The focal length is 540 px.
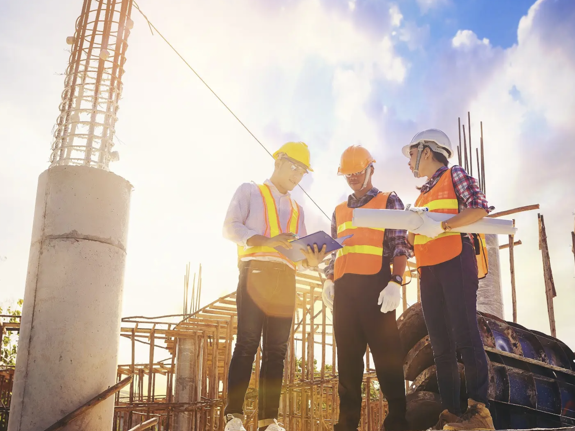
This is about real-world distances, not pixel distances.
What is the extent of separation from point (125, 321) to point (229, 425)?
13179 millimetres

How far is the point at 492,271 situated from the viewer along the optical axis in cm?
968

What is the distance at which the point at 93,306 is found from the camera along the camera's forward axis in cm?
490

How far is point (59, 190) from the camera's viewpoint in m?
5.10

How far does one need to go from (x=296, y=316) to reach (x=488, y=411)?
42.3 ft

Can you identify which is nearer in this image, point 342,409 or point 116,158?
point 342,409

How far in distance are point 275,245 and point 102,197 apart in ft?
6.34

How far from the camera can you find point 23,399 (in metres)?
4.68

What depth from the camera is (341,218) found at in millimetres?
4628

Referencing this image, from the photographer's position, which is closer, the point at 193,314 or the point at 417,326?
the point at 417,326

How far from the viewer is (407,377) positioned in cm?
540

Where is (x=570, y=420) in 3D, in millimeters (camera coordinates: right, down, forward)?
(2821, 2050, 5336)

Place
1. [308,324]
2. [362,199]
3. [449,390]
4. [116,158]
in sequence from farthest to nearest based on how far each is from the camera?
1. [308,324]
2. [116,158]
3. [362,199]
4. [449,390]

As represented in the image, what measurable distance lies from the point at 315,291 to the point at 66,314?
9.99 meters

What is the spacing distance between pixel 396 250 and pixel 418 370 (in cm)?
166

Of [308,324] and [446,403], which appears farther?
[308,324]

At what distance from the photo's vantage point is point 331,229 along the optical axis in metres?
4.81

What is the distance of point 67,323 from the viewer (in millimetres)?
4783

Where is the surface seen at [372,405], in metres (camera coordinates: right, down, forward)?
(3.04, 6.78, 19.10)

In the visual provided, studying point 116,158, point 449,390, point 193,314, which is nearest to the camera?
point 449,390

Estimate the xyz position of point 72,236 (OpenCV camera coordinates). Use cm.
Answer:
(-199, 20, 497)

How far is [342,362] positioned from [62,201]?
2.98 meters

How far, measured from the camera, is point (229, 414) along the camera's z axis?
4.13 meters
